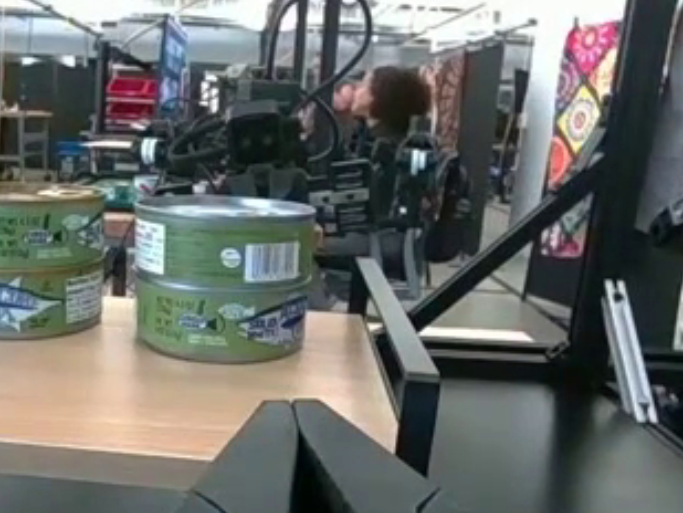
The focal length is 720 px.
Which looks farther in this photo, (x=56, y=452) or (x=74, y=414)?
(x=74, y=414)

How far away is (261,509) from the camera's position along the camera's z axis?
2.68 inches

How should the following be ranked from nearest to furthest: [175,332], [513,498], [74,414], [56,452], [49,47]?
[56,452] < [74,414] < [175,332] < [513,498] < [49,47]

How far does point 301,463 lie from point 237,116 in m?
0.524

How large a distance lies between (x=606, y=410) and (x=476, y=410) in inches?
5.07

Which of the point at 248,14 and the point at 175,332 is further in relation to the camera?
the point at 248,14

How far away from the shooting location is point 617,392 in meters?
0.752

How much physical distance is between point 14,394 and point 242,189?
0.338m

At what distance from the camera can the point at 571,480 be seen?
552 millimetres

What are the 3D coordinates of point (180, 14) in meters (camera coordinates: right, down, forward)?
(-1.008, -1.494, 4.441)

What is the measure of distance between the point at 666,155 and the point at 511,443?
136.75 inches

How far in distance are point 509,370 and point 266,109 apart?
389mm

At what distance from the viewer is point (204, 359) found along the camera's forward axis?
307 mm

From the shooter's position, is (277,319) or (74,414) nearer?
(74,414)

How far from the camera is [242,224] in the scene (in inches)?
11.93

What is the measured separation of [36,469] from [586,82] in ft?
15.318

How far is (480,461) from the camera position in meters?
0.569

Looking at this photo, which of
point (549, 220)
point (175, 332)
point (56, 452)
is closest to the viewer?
point (56, 452)

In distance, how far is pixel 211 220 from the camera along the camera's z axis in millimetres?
300

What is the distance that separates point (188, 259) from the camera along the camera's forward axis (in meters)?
0.301

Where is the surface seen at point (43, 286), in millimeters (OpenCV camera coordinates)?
(-136, 13, 310)

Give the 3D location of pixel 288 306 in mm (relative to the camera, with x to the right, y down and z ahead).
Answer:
(-25, 23, 322)

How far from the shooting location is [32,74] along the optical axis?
173.68 inches
